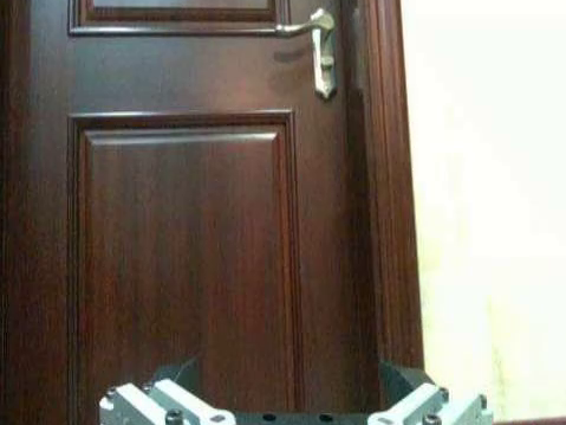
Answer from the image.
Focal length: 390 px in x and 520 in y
Seen from the camera, the point at (235, 320) lies at a depth of 73.1 cm.
The distance from the camera to the point at (128, 65) is 76.5 cm.
Relative to the camera, the point at (271, 84) sits at a depth of 79.8 cm.
